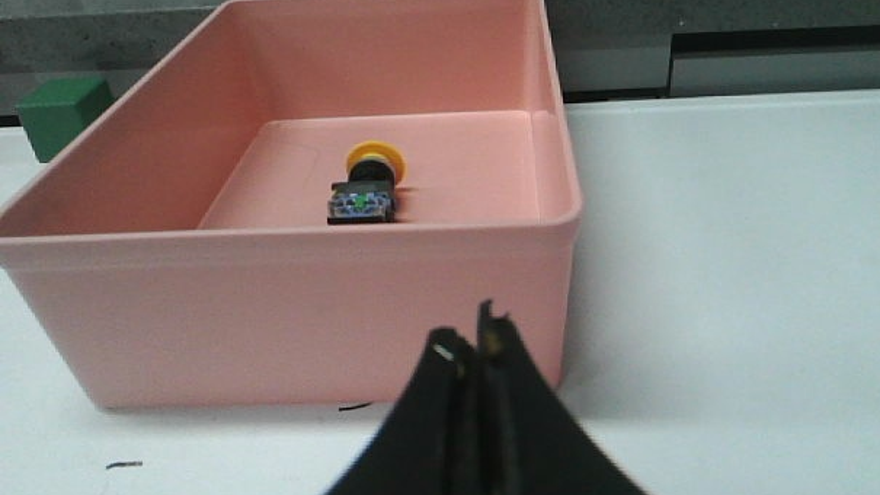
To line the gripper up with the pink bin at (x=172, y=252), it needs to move 4.6 in left.
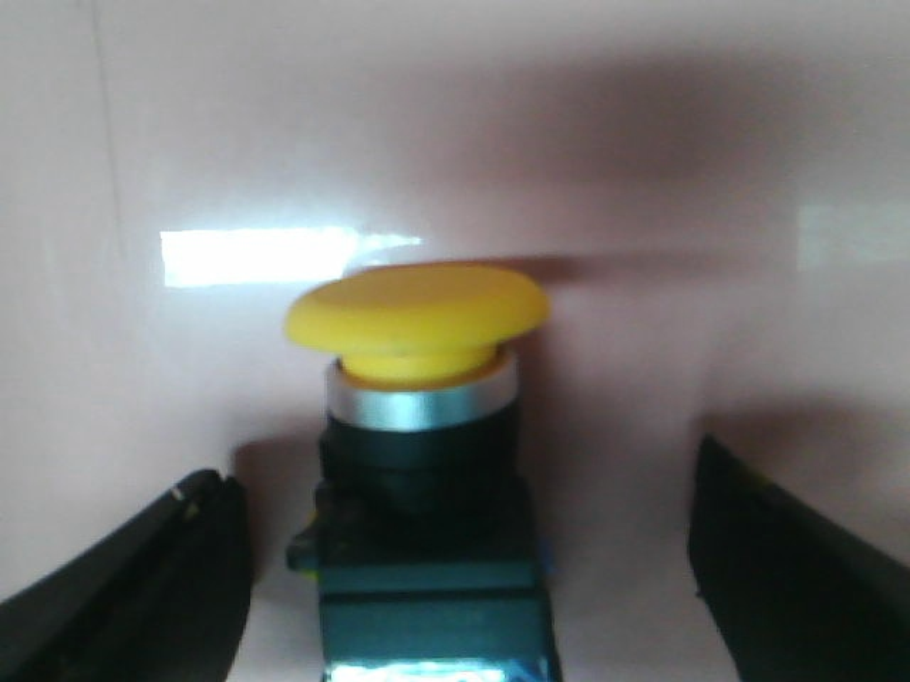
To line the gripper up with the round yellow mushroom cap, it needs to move 0.3 in left.
